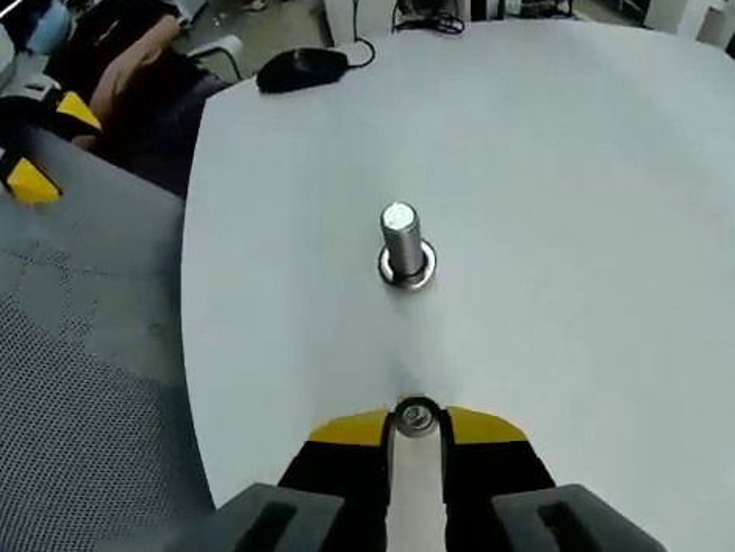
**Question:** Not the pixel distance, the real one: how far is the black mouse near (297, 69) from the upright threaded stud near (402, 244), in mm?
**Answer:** I get 286 mm.

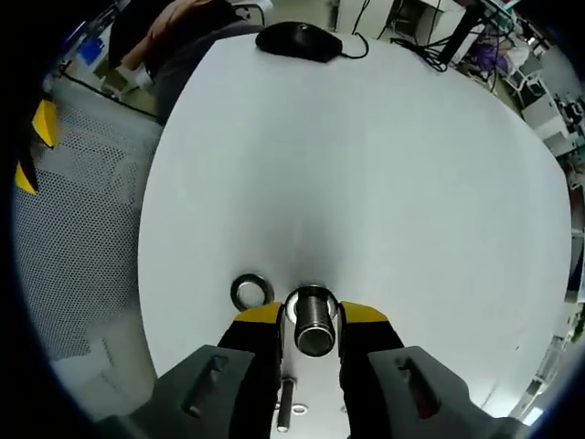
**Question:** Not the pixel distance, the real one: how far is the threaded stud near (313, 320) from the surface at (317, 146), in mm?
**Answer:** I get 138 mm.

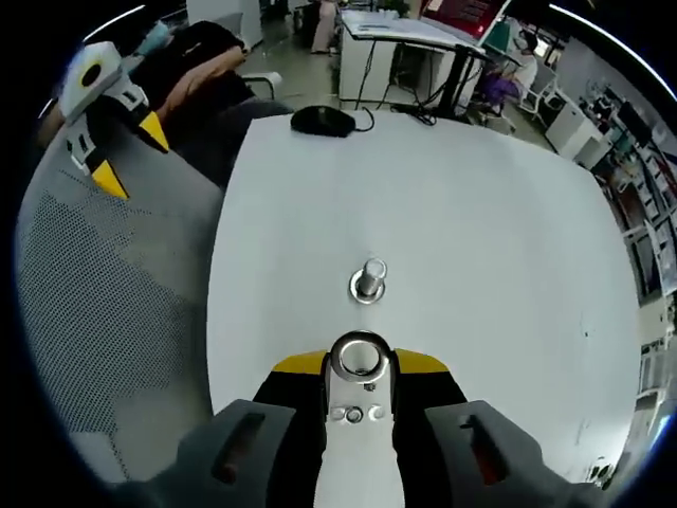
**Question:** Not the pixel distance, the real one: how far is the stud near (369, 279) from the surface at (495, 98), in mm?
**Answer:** I get 2464 mm.

